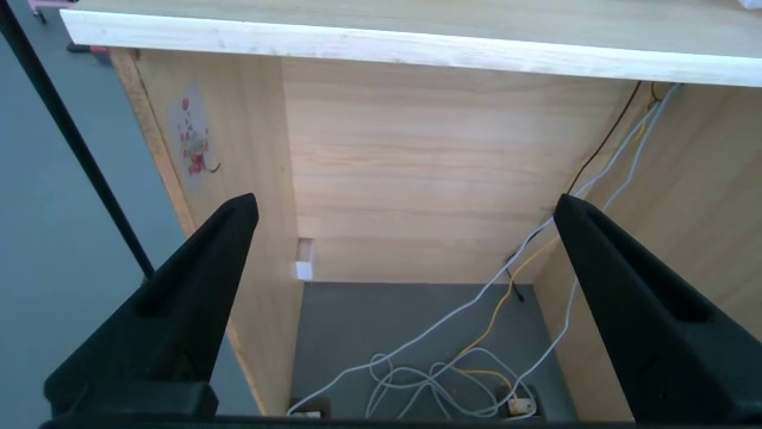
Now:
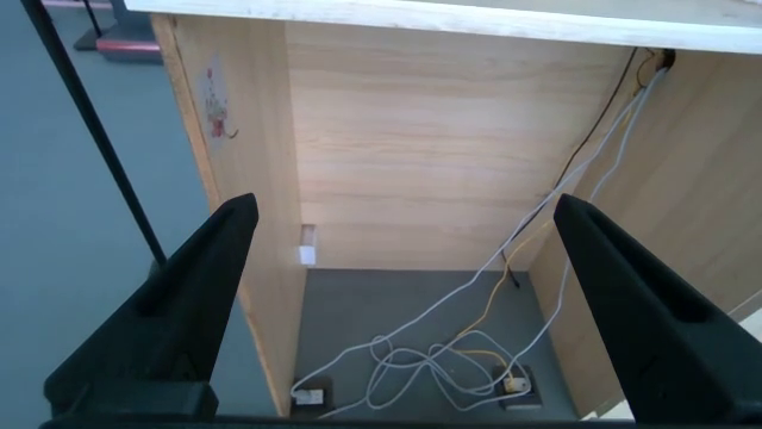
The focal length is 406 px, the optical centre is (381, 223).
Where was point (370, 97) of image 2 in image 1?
[369, 109]
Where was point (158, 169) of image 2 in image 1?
[152, 177]
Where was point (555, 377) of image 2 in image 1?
[562, 397]
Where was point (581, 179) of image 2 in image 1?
[591, 190]
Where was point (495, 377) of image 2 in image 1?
[500, 398]
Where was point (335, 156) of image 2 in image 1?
[332, 170]
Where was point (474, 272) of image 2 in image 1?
[479, 287]
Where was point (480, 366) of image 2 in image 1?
[484, 386]
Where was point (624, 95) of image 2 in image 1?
[637, 108]
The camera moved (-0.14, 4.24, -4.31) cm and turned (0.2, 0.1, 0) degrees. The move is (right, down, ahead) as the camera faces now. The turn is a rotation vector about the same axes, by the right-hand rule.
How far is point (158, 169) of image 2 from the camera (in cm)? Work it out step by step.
In image 1: (152, 177)
Lens distortion: small
Corrected for the turn = (152, 177) rotated by (-0.2, -0.1, 0) degrees = (151, 178)
Parallax in y = 178 - 169 = 9 px, too small to triangulate
Estimated depth ≈ 154.7 cm
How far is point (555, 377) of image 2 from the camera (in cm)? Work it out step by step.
In image 1: (562, 397)
Lens distortion: small
Corrected for the turn = (562, 397) rotated by (-0.2, -0.1, 0) degrees = (561, 399)
Parallax in y = 399 - 377 = 22 px
Pixels from centre = 399 - 223 = 176 px
Depth = (focal length * move down - pixels from centre * move ahead) / parallax = (406 * 4.24 - 176 * (-4.31)) / 22 = (1721.44 - (-758.56)) / 22 = 2480 / 22 = 112.7 cm
